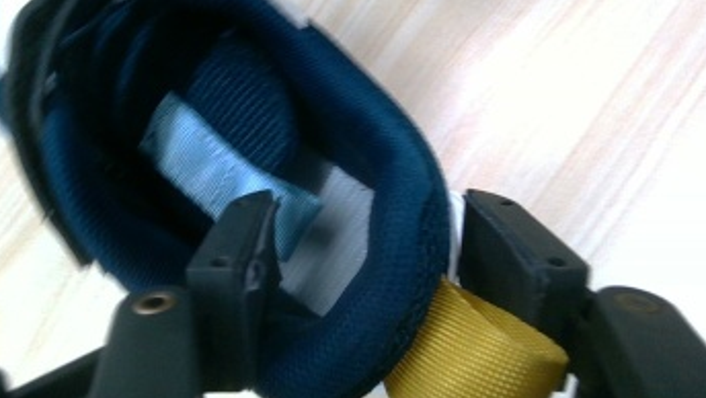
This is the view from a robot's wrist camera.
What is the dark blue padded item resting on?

It is resting on a pale surface with a wood-grain pattern.

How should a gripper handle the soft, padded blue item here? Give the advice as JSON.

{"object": "soft padded blue item", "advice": "grip the padded edge firmly but gently, lift slowly, and avoid crushing or twisting the fabric"}

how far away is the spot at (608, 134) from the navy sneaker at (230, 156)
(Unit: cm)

Close to 14.1cm.

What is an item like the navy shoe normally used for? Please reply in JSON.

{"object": "navy shoe", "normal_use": "worn on the foot to protect and cushion it while walking"}

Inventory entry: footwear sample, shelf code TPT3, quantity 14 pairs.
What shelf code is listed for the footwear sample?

The shelf code listed for the footwear sample is TPT3.

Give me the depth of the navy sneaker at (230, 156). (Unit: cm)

Looks like 13.8cm.

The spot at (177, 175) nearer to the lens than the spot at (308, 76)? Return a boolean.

false

